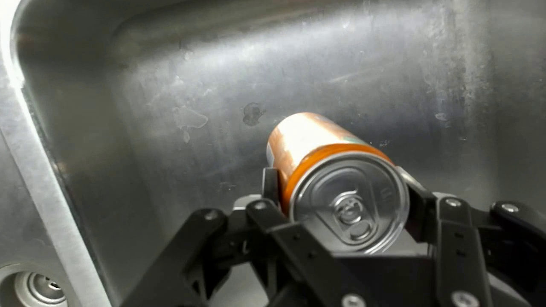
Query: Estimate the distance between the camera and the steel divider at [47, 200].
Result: I'd say 0.173 meters.
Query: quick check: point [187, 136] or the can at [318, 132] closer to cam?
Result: The nearer one is the can at [318, 132].
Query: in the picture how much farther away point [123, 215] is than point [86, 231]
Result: It's 0.054 meters farther away.
